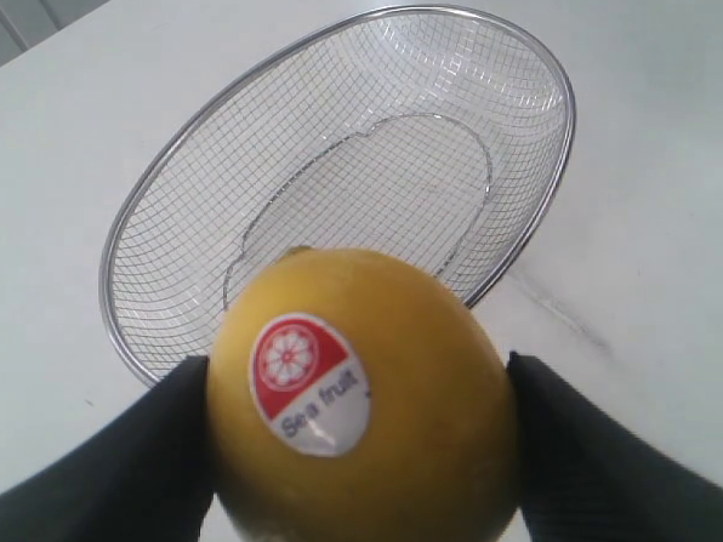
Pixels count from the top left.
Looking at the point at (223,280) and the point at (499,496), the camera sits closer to the point at (499,496).
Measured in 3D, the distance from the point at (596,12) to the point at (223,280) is 36.0 centimeters.
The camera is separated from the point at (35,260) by 42.0 centimeters.
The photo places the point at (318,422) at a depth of 9.0 centimeters.
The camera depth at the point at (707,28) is 44.8 centimeters.
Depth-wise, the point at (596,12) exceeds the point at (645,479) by 39.8 centimeters.
